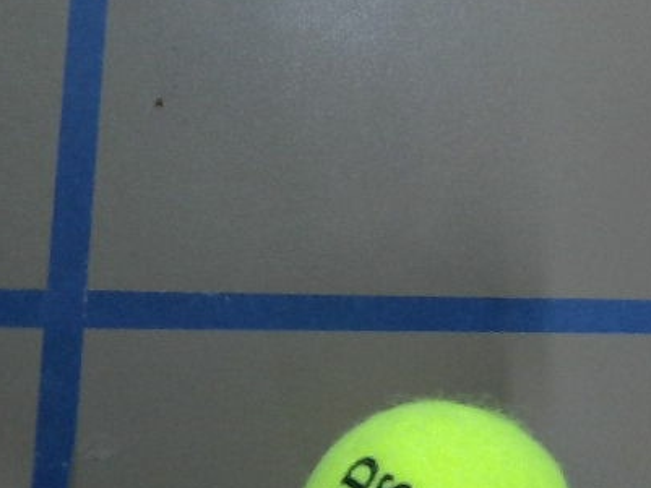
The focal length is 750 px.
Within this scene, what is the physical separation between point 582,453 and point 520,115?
0.331 feet

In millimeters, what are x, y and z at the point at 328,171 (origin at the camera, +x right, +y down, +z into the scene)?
(1, -21, 214)

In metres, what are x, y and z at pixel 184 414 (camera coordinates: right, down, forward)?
(-0.037, 0.045, 0.205)

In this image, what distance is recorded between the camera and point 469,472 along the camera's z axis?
156 millimetres

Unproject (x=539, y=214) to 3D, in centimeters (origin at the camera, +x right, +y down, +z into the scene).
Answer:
(6.4, -0.9, 22.0)

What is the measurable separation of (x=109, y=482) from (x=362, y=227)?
9.5 cm

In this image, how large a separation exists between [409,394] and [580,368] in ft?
0.17

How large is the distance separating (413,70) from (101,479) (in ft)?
0.46

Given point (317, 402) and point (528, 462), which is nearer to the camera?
point (528, 462)

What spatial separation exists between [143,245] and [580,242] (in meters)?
0.13

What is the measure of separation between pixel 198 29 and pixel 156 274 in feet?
0.23

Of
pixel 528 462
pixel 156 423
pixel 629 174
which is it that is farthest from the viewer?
pixel 629 174

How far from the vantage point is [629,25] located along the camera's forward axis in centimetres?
22.8

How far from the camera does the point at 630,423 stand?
8.60 inches

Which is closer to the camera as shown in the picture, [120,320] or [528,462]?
[528,462]

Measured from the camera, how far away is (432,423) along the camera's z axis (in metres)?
0.17

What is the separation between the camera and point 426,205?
0.710 ft

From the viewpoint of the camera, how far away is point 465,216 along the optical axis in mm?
217

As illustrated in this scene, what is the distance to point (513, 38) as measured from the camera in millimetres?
223

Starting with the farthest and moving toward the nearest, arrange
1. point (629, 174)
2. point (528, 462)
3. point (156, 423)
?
point (629, 174) > point (156, 423) > point (528, 462)

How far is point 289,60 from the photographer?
0.705 ft

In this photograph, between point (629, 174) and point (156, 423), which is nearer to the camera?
point (156, 423)

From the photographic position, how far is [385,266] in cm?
21.4
